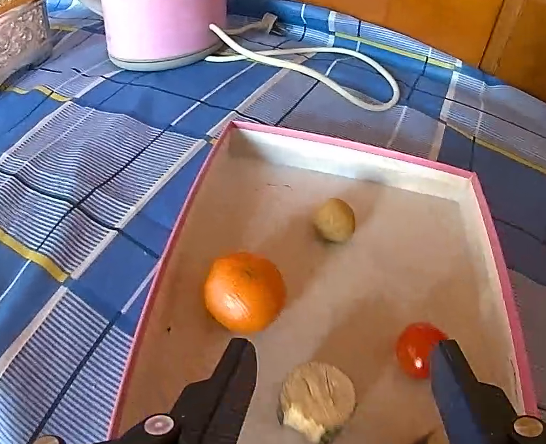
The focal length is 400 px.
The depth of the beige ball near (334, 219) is 238 mm.
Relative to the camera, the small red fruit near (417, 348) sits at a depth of 180 mm.
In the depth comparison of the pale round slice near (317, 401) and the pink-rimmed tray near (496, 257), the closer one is the pale round slice.
